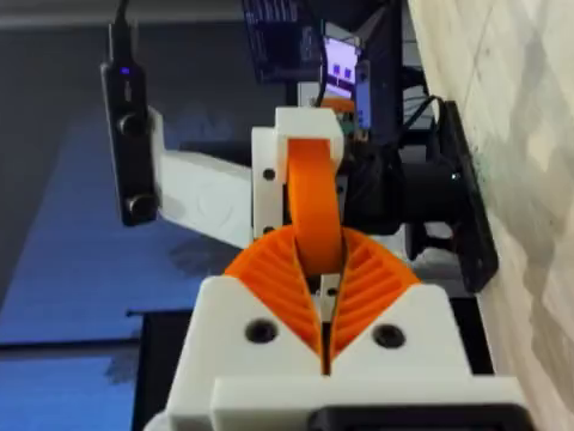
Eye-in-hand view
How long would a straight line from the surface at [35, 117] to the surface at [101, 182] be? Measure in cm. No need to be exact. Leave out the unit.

62

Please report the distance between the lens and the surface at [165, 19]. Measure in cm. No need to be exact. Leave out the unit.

295

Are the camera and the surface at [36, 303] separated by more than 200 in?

no

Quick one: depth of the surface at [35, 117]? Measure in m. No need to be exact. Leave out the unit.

2.71

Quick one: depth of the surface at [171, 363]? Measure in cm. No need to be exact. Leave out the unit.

173

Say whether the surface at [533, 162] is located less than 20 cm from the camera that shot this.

no

